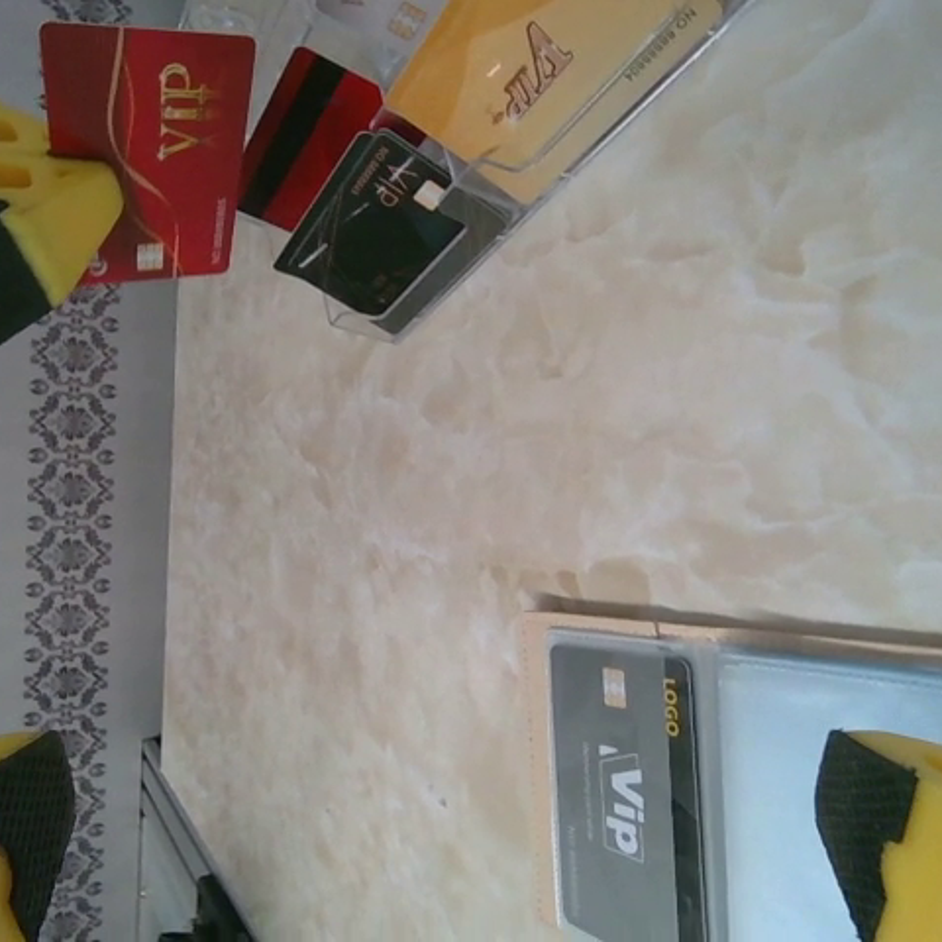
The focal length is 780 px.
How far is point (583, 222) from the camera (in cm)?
24.7
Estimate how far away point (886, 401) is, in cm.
16.8
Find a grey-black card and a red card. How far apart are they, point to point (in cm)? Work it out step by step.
Grey-black card: pixel (623, 787), depth ≈ 22.2 cm
Red card: pixel (138, 148), depth ≈ 21.8 cm
Difference across the image ≈ 23.0 cm
Depth difference = 22.2 - 21.8 = 0.4 cm
Straight-line distance = sqrt(difference across the image^2 + depth difference^2) = sqrt(23.0^2 + 0.4^2) = 23.0 cm
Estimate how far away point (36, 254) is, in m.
0.203
